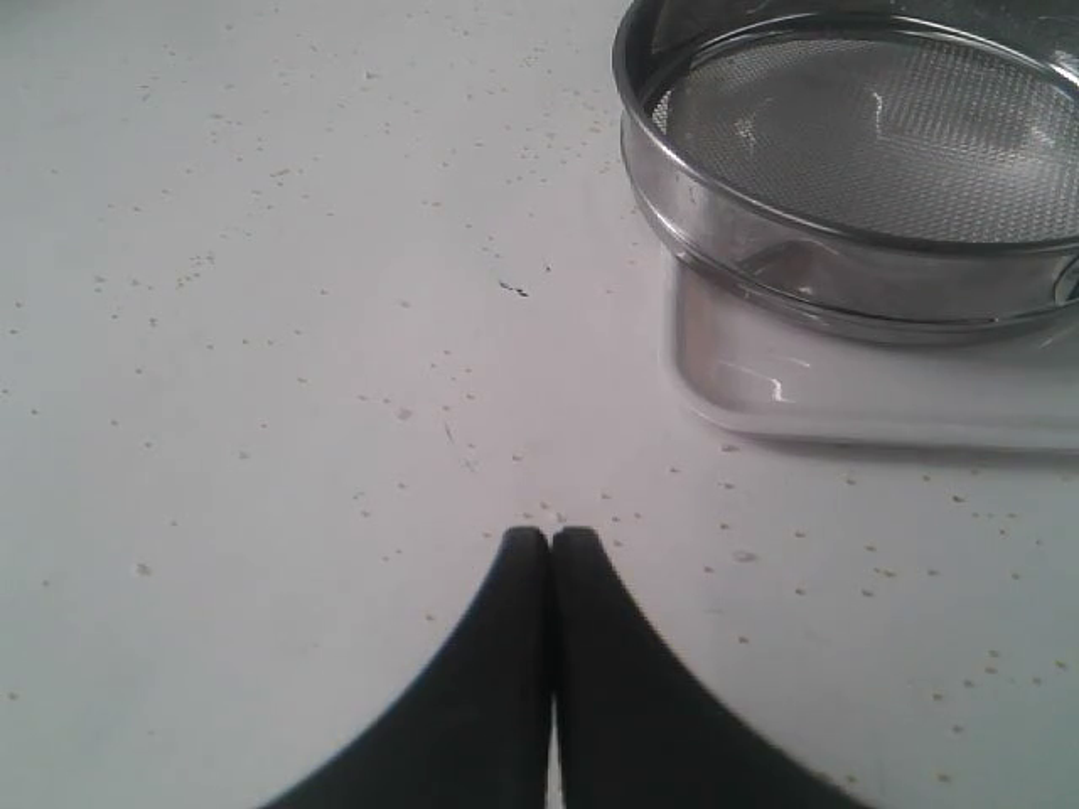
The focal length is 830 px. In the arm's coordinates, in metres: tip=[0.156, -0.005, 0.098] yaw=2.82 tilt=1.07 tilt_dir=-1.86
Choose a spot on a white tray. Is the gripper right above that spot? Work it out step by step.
White tray: pixel (759, 375)
Spot straight below the gripper: (565, 796)
Offset right in the image ≈ 0.068 m
Offset up in the image ≈ 0.128 m
Image right, in the arm's axes = (cos(yaw), sin(yaw)) = (cos(2.82), sin(2.82)) = (-0.949, 0.316)
Image up, in the arm's axes = (-sin(yaw), cos(yaw)) = (-0.316, -0.949)
Move = offset right · image right + offset up · image up = 0.068 · (-0.949, 0.316) + 0.128 · (-0.316, -0.949) = (-0.105, -0.100) m
Target = tip + move = (0.156, -0.005) + (-0.105, -0.100) = (0.051, -0.105) m
Length of the move = √((-0.105)² + (-0.100)²) = 0.145 m
Lined up (within 0.02 m)? 0.145 ≥ 0.02, so no
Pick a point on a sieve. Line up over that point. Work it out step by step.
Sieve: pixel (864, 164)
Spot straight below the gripper: (565, 796)
Offset right in the image ≈ 0.121 m
Offset up in the image ≈ 0.221 m
Image right, in the arm's axes = (cos(yaw), sin(yaw)) = (cos(2.82), sin(2.82)) = (-0.949, 0.316)
Image up, in the arm's axes = (-sin(yaw), cos(yaw)) = (-0.316, -0.949)
Move = offset right · image right + offset up · image up = 0.121 · (-0.949, 0.316) + 0.221 · (-0.316, -0.949) = (-0.185, -0.171) m
Target = tip + move = (0.156, -0.005) + (-0.185, -0.171) = (-0.029, -0.176) m
Length of the move = √((-0.185)² + (-0.171)²) = 0.252 m
Already lined up (within 0.02 m)? 0.252 ≥ 0.02, so no
